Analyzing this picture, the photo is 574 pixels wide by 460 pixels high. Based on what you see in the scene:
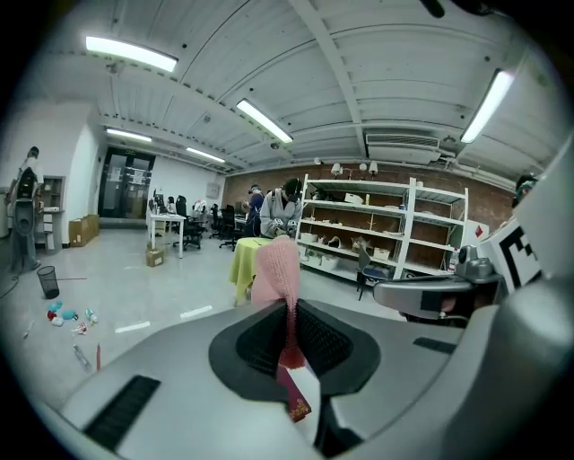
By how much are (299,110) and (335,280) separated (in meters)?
3.101

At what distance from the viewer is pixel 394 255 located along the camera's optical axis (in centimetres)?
220.3

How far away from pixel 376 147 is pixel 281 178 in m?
2.564

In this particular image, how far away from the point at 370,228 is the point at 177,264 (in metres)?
3.501

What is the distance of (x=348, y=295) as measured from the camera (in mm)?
1890

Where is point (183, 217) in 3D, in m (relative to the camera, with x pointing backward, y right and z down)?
(-2.041, -1.874, -0.263)

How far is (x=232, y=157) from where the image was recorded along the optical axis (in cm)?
402.1

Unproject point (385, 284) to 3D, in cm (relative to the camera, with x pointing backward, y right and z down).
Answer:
(-13.2, 11.0, 6.0)

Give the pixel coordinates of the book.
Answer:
(296, 397)

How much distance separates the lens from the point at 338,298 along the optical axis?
5.809 feet

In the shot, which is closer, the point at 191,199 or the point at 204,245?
the point at 204,245

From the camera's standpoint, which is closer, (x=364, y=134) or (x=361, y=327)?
(x=361, y=327)

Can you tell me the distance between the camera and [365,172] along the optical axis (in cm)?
250.8

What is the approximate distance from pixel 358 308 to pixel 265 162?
4603 millimetres

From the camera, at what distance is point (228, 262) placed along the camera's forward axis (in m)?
2.386

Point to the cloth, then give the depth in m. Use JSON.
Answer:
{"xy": [275, 274], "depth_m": 0.104}

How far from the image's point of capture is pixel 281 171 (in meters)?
3.803

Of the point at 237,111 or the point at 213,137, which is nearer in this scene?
the point at 237,111

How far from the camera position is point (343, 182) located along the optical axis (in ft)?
7.420
